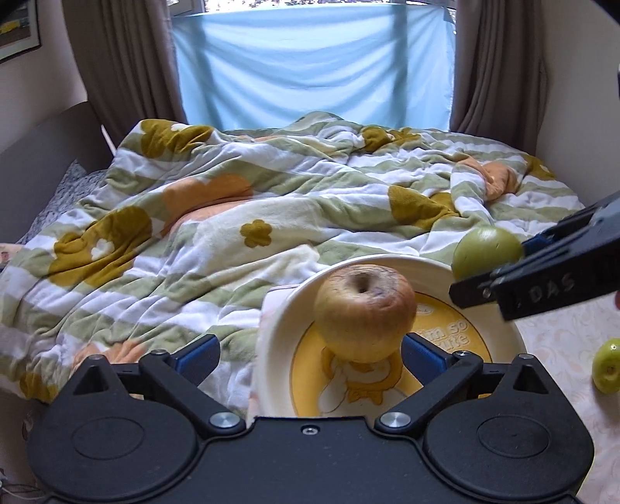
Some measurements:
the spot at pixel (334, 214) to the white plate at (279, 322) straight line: 436 mm.
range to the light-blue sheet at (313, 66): 1052 mm.
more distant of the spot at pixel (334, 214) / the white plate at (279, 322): The spot at pixel (334, 214).
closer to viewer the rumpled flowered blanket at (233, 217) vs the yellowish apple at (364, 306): The yellowish apple.
